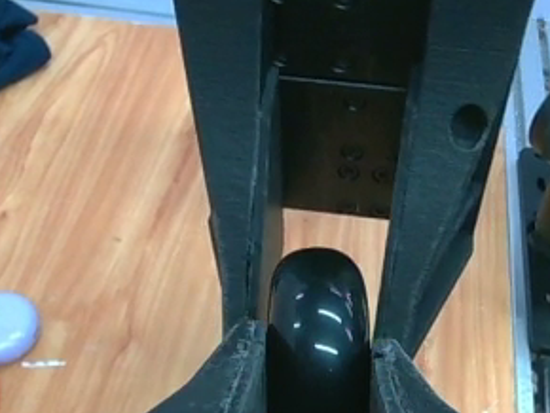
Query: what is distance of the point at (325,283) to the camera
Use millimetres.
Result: Close to 145 millimetres.
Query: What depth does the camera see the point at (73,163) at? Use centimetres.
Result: Close to 58.6 centimetres.
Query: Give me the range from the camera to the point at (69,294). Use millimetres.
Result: About 499 millimetres.
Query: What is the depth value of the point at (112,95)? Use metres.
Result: Somewhere near 0.647 metres.
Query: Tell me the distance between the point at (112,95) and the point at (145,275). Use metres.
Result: Somewhere around 0.202 metres.
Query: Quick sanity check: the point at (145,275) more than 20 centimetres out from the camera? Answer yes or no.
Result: Yes.
